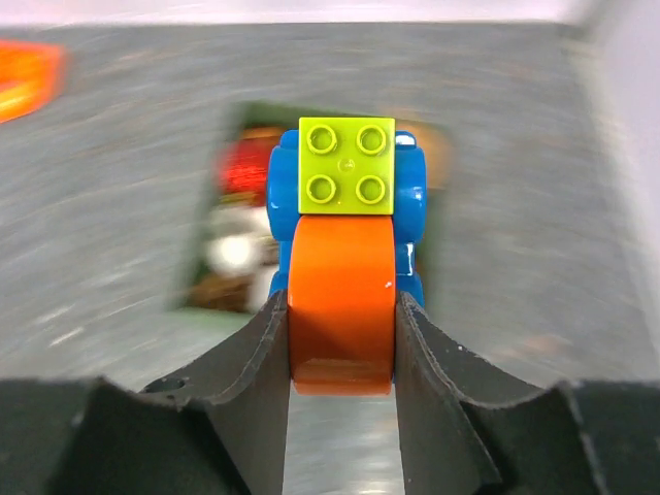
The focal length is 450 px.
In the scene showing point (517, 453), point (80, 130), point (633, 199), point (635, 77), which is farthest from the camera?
point (635, 77)

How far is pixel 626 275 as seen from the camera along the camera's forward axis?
385 millimetres

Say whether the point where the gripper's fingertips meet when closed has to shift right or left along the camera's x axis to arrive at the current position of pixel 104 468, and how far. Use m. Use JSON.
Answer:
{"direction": "left", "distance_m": 0.025}

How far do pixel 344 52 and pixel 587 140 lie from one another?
0.270 m

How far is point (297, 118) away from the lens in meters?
0.447

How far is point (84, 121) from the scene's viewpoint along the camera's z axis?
0.455 metres

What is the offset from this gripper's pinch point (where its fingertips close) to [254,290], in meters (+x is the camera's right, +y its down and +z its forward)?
(-0.069, 0.019, 0.235)

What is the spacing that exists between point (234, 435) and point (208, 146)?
409 millimetres

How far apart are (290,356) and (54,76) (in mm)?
492

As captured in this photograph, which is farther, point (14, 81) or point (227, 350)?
point (14, 81)

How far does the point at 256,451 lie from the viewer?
3.18 inches

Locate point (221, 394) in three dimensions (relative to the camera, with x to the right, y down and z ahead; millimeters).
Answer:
(-16, 22, 68)

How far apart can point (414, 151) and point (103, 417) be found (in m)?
0.133

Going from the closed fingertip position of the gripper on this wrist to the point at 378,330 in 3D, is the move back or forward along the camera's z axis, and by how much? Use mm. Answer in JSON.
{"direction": "back", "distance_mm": 25}

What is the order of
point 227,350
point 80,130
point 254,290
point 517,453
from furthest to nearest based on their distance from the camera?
1. point 80,130
2. point 254,290
3. point 227,350
4. point 517,453

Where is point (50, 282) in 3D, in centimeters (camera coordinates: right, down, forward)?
(-24.1, 3.0, 39.1)

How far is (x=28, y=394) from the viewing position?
3.5 cm

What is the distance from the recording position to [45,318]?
1.245 ft

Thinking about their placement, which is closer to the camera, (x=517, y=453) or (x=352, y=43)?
(x=517, y=453)

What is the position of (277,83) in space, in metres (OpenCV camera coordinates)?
(-0.054, -0.173, 0.470)

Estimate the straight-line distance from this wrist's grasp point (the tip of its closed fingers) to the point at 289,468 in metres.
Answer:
0.238

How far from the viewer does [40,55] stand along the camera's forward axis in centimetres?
48.2

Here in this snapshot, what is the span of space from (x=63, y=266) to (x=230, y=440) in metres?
0.398

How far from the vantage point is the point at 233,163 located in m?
0.431

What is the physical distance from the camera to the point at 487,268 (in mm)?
389

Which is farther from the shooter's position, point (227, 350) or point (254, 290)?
point (254, 290)

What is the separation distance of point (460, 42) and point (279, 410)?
493 millimetres
